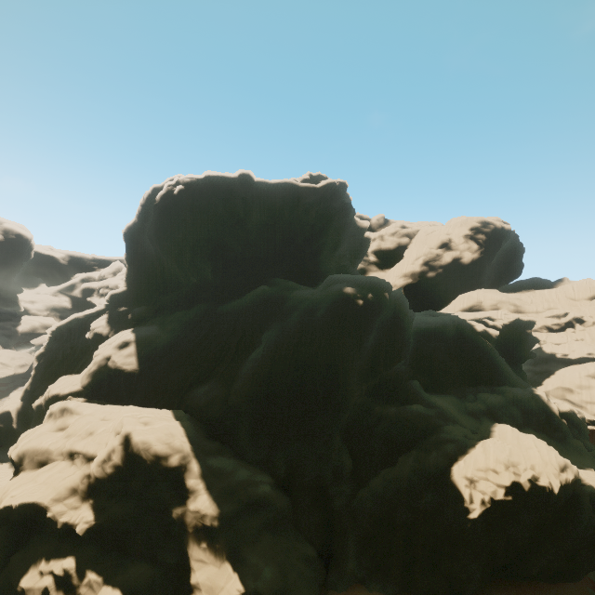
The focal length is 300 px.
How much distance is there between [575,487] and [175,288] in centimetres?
5211

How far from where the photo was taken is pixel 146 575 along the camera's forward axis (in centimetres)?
1911

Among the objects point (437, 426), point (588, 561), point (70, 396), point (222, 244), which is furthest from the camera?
point (222, 244)

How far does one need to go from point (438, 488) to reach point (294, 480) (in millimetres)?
12774

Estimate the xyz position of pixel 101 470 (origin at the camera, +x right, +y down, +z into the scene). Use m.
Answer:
(-14.61, 12.94, 22.20)

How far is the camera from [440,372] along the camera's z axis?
3831 cm

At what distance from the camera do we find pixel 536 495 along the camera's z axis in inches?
776

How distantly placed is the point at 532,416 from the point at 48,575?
4356 centimetres

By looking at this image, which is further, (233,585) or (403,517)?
(403,517)

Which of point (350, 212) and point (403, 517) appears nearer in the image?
point (403, 517)

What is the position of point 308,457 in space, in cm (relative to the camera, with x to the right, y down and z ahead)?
(104, 1558, 2891)

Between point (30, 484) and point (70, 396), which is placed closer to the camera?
point (30, 484)

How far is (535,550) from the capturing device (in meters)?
20.0

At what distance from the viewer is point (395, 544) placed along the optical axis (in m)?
22.4

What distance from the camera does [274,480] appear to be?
27.4 metres

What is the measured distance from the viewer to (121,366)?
36.1 metres

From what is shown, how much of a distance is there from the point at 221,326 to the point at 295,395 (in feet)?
52.7

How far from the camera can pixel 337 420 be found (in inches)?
1222

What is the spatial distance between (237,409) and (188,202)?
30700 mm

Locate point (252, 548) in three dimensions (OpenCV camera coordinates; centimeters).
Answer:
(-327, 1821, 2155)

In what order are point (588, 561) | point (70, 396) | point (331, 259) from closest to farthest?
1. point (588, 561)
2. point (70, 396)
3. point (331, 259)

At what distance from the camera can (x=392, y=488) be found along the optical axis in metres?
23.9

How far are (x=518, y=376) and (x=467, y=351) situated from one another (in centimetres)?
1041
